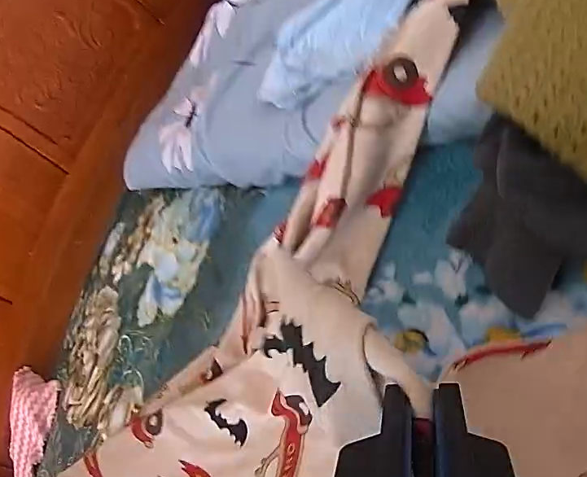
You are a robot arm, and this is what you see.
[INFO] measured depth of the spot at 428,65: 32.5 centimeters
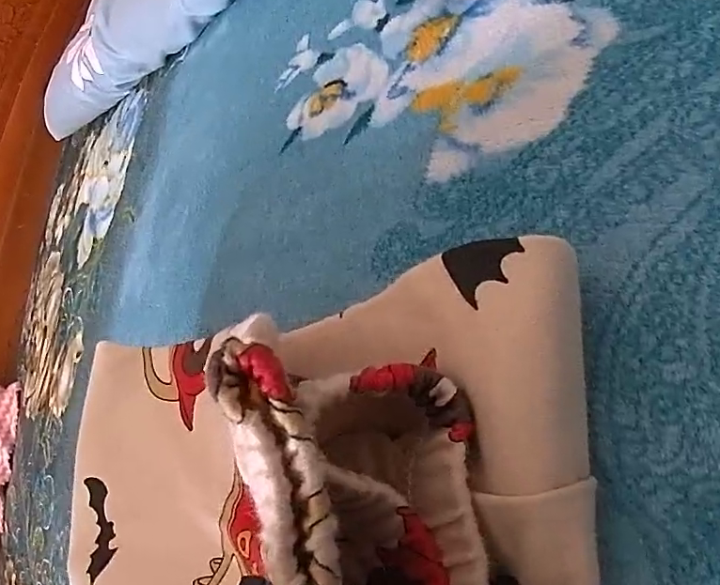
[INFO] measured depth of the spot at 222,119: 34.1 centimeters
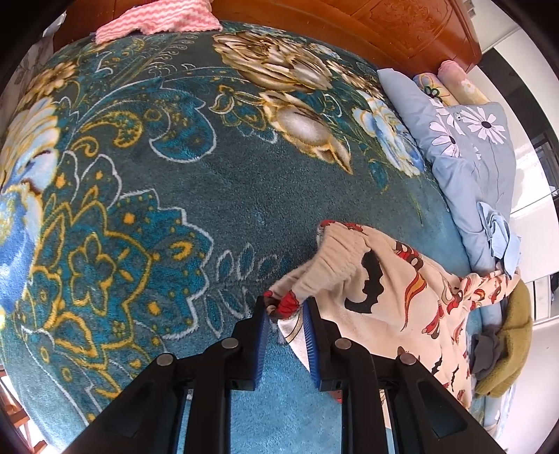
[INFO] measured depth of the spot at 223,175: 14.5 centimeters
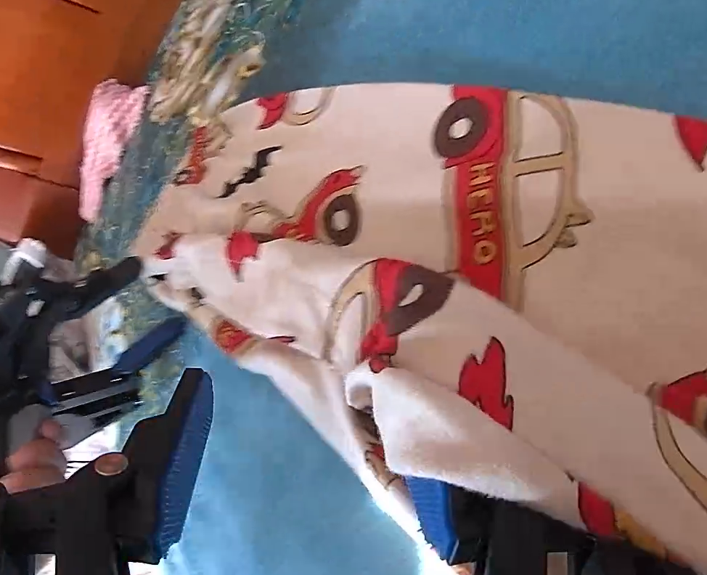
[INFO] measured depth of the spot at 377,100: 18.2 centimeters
